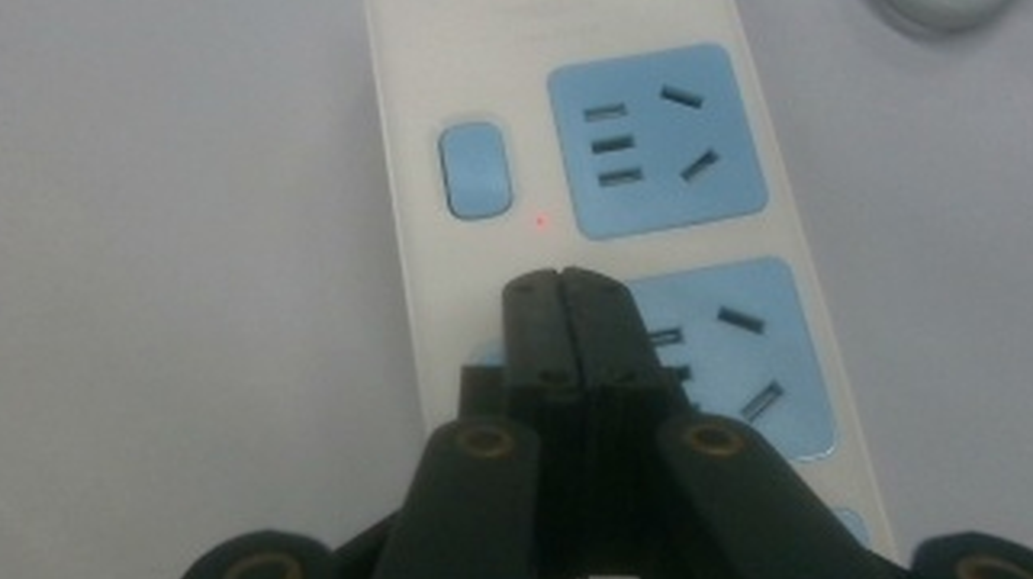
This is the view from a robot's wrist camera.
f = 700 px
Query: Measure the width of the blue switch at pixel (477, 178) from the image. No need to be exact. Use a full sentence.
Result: Side to side, the width of the blue switch at pixel (477, 178) is about 1 centimetre.
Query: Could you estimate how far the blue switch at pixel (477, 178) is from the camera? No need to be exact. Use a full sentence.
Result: The blue switch at pixel (477, 178) appears at a camera distance of 12 centimetres.
